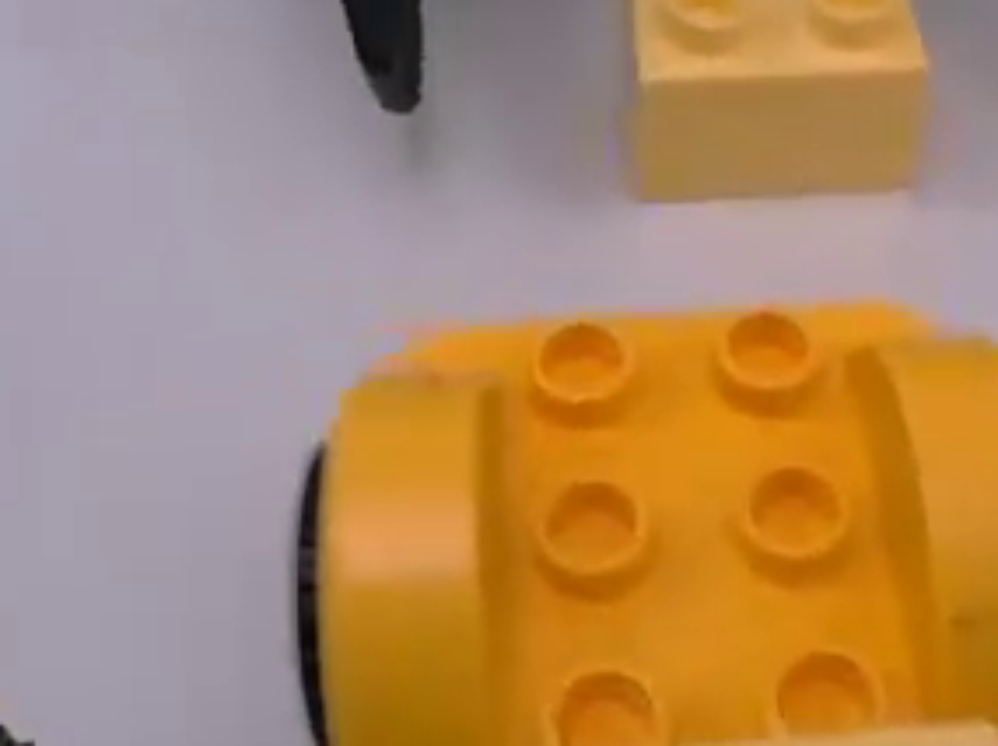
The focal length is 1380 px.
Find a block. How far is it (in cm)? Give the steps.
Pixel: (772, 15)
Edge pixels: (634, 43), (918, 32)
Size in pixels = sqrt((918 - 634)^2 + (43 - 32)^2) = 284 px
Actual size ≈ 3.2 cm
Depth = focal length * actual size / size in pixels = 1380 * 3.2 / 284 = 15.5 cm
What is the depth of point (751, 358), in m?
0.122
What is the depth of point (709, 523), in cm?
11.2
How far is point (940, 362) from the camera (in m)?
0.112
